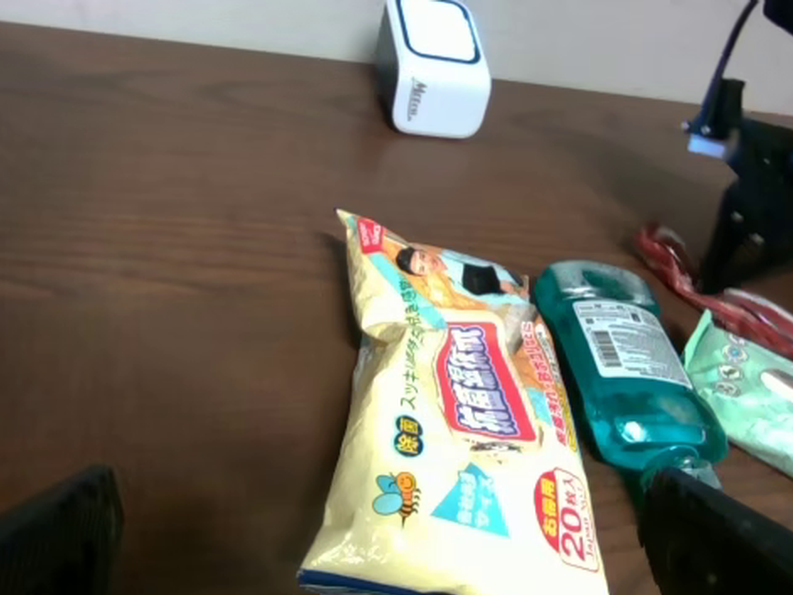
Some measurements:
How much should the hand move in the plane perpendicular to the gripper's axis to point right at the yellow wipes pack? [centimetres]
3.1 to the right, 8.1 down
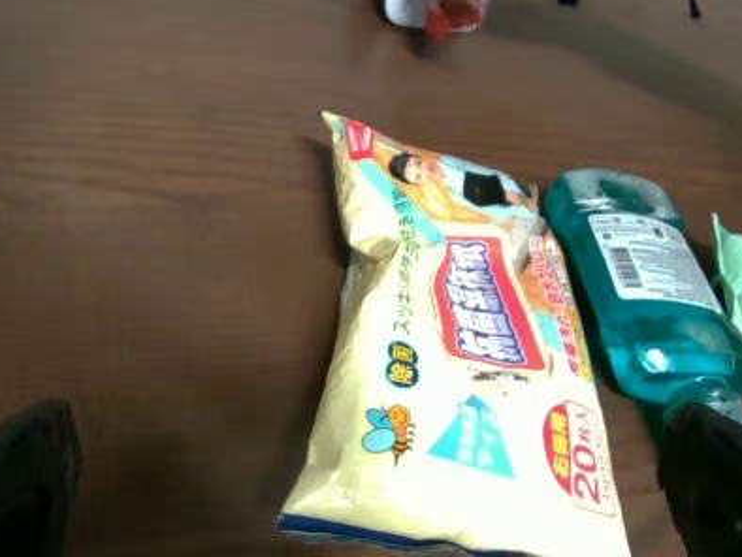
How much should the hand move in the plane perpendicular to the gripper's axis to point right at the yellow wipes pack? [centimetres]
3.1 to the right, 8.0 down
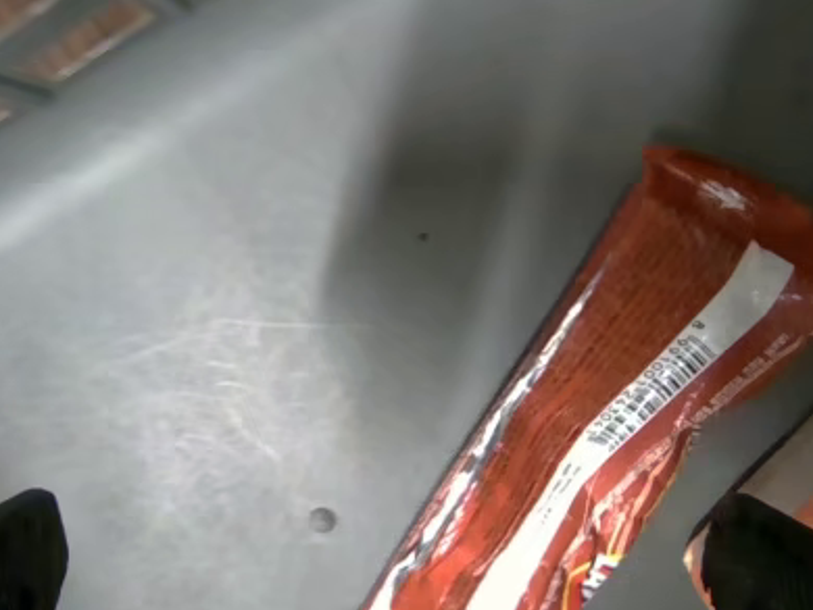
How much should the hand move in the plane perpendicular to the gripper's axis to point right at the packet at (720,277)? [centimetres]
7.1 to the right, 1.4 up
